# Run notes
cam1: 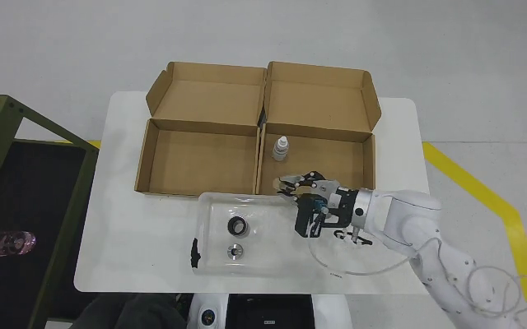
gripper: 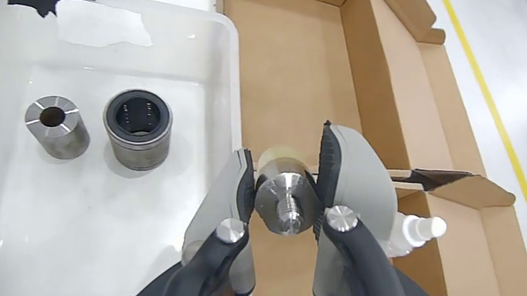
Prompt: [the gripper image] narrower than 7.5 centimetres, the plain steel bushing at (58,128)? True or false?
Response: true

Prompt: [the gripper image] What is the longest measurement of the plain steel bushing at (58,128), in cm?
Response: approx. 5.8 centimetres

